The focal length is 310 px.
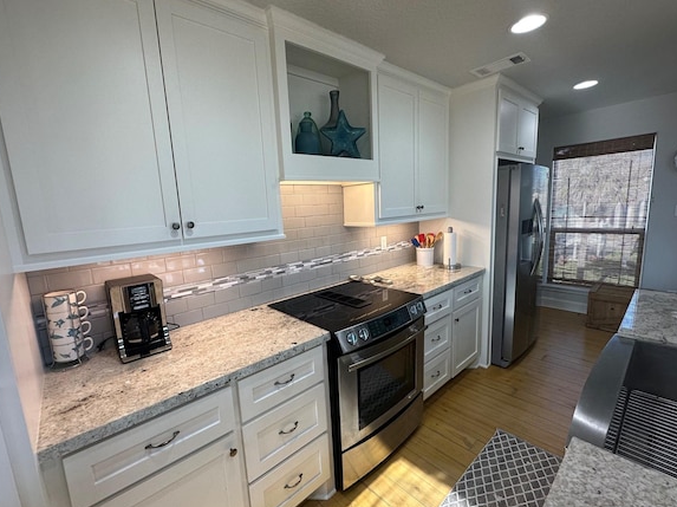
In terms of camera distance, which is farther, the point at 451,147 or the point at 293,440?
the point at 451,147

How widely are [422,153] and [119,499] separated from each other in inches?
101

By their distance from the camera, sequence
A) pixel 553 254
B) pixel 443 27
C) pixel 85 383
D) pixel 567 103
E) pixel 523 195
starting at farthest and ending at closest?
1. pixel 553 254
2. pixel 567 103
3. pixel 523 195
4. pixel 443 27
5. pixel 85 383

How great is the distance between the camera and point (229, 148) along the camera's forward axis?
1.38 metres

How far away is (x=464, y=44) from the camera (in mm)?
1869

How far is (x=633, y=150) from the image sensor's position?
3.49 meters

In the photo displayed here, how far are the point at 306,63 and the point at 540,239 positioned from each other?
247 centimetres

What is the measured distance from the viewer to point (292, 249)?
2050 mm

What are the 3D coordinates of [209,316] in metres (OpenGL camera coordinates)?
(-0.72, -0.35, -1.67)

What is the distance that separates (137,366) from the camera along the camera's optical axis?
1.17 meters

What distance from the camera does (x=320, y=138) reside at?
1.92m

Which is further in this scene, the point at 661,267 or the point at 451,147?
the point at 661,267

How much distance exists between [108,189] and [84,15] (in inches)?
22.8

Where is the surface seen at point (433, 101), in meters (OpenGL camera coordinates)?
(0.74, 1.21, -2.51)

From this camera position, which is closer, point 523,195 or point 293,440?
point 293,440

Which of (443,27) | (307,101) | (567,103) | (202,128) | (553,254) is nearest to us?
(202,128)

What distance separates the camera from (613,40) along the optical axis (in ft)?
6.37

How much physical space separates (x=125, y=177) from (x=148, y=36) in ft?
1.79

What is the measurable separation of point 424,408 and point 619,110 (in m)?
3.77

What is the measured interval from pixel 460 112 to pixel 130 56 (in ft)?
7.90

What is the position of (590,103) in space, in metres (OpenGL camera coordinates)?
(2.58, 1.55, -3.35)

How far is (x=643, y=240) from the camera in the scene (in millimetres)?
3534

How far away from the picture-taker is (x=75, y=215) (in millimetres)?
1028
